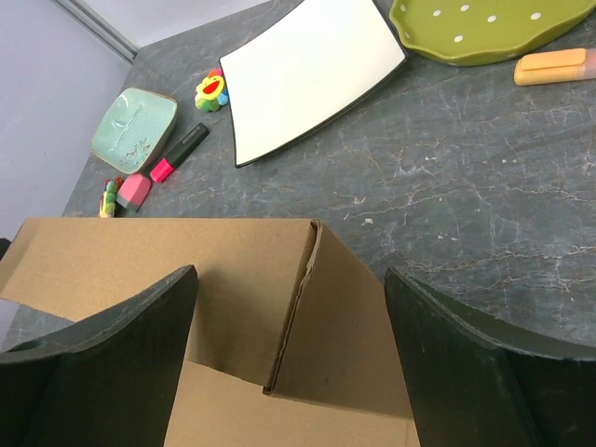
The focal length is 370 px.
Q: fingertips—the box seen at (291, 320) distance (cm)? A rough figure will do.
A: 3
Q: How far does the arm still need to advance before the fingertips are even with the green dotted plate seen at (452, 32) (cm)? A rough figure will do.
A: 28
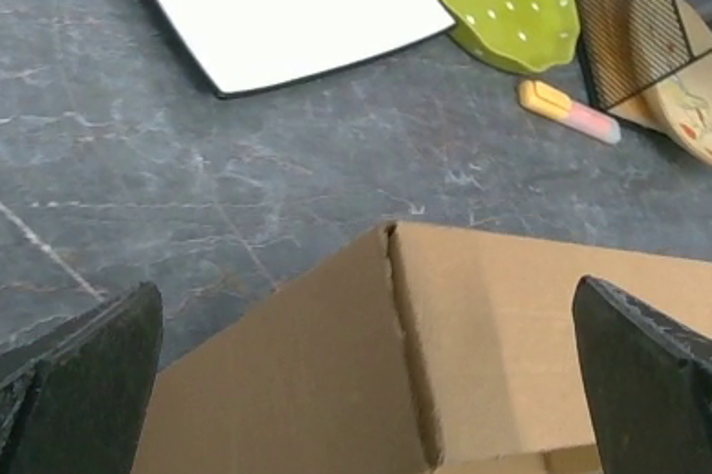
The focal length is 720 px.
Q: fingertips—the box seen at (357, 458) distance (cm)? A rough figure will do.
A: 5
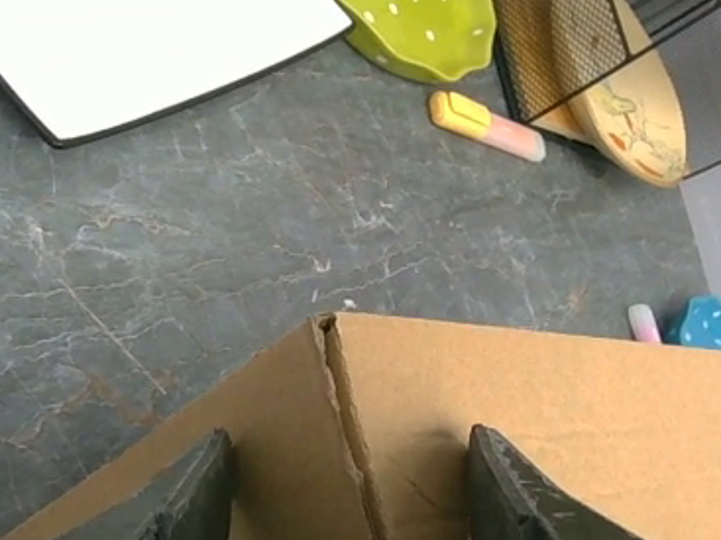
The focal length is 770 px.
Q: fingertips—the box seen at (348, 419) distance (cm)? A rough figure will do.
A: 2
